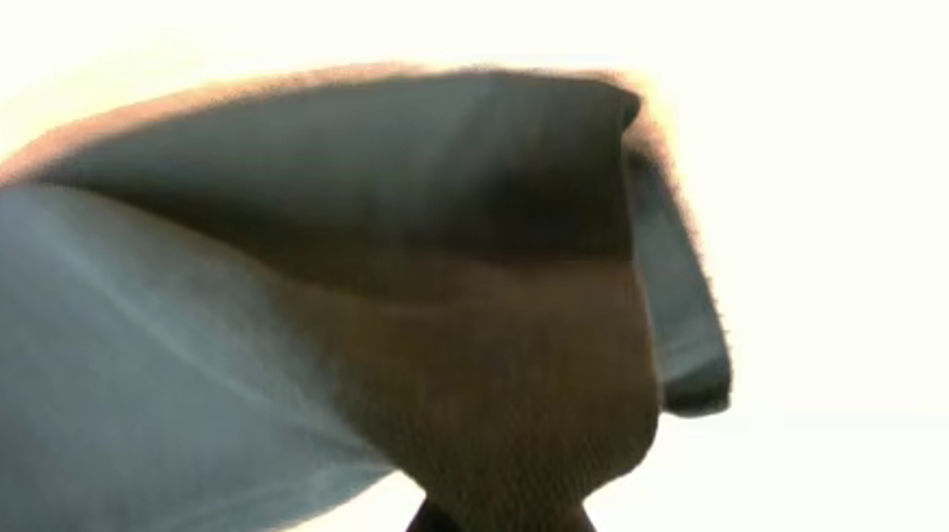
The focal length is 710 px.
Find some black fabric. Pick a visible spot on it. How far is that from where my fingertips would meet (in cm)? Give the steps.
Where the fingertips would meet: at (498, 490), depth ≈ 9.5 cm
Black fabric: at (142, 383), depth ≈ 30.9 cm
Forward = object depth - fingertip depth = 30.9 - 9.5 = 21.4 cm
Right of the fingertips ≈ -15.7 cm
Down from the fingertips ≈ 3.2 cm
Total distance = √(forward² + right² + down²) = √(21.4² + (-15.7)² + 3.2²) = 26.7 cm
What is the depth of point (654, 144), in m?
0.26
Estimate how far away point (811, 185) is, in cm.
24.6
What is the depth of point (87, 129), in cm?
30.6
